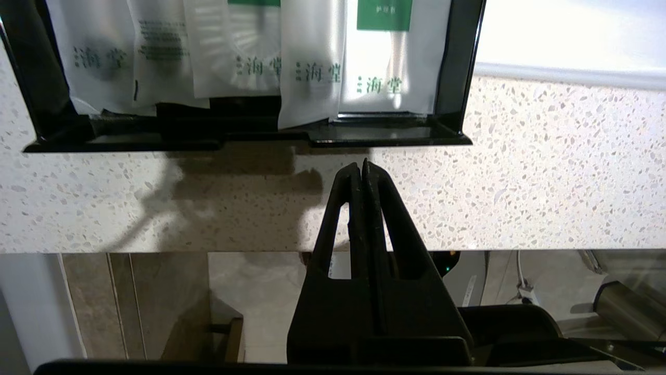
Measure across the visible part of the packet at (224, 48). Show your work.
Real size: about 4.2 cm
Endpoints: (190, 49), (280, 47)
Size in the image = sqrt((280 - 190)^2 + (49 - 47)^2) = 90 px
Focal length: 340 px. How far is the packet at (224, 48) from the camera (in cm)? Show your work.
Depth = focal length * real size / size in the image = 340 * 4.2 / 90 = 15.9 cm
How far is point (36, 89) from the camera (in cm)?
14.5
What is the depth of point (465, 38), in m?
0.17
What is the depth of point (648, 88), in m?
0.23
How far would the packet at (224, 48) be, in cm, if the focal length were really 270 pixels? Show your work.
Depth = focal length * real size / size in the image = 270 * 4.2 / 90 = 12.6 cm
